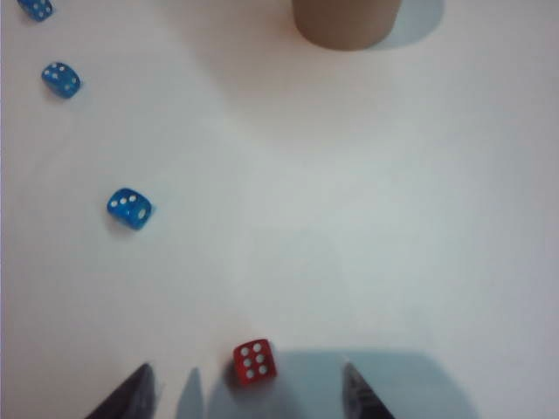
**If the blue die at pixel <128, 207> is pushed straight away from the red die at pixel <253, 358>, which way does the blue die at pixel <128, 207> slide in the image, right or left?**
left

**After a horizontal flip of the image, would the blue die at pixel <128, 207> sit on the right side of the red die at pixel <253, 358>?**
yes

